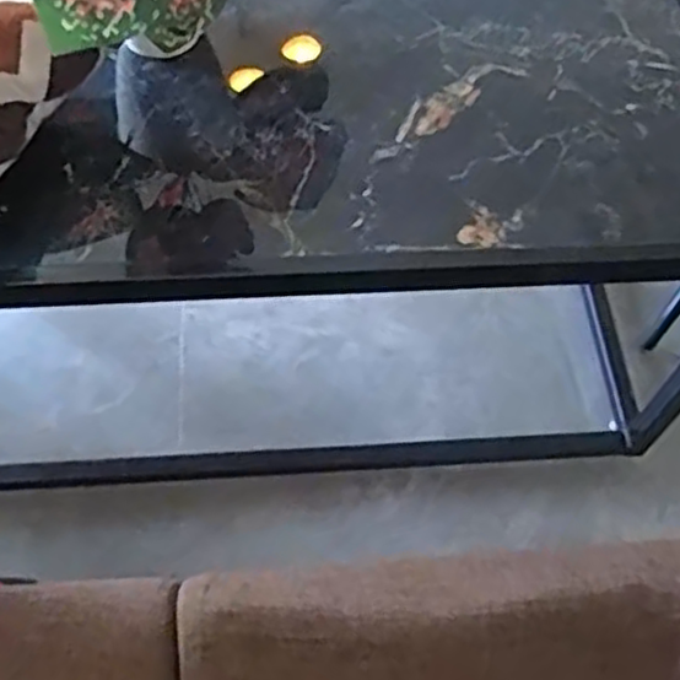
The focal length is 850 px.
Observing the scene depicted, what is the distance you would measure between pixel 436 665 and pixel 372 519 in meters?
0.490

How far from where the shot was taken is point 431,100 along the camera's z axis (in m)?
0.884

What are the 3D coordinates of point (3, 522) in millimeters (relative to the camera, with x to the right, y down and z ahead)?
(-453, 242, 1165)

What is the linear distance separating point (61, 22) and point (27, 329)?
75.3 centimetres

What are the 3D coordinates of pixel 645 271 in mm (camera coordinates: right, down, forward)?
(283, -65, 789)

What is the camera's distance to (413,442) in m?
1.217

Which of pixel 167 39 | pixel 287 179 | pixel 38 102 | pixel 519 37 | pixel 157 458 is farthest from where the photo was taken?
pixel 157 458

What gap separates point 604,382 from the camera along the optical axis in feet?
4.152

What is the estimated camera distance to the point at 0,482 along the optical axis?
117.7 centimetres

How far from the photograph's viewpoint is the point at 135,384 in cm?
126.6

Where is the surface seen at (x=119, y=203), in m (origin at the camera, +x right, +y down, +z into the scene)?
(-0.212, -0.133, 0.811)

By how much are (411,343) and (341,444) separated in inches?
7.99

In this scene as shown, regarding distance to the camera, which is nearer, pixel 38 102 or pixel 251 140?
pixel 38 102

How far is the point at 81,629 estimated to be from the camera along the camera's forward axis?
66.5cm

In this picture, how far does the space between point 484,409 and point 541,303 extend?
7.57 inches

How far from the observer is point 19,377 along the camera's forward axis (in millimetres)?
1244

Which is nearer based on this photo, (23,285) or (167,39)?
(167,39)

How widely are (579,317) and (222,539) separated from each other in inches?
24.34

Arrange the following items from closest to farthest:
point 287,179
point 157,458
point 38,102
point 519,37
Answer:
point 38,102 → point 287,179 → point 519,37 → point 157,458

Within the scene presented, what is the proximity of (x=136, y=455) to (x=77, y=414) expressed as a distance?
115 mm

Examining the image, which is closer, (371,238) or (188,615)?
(188,615)

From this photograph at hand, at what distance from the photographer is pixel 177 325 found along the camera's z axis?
1308 millimetres

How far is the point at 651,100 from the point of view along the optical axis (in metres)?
0.898
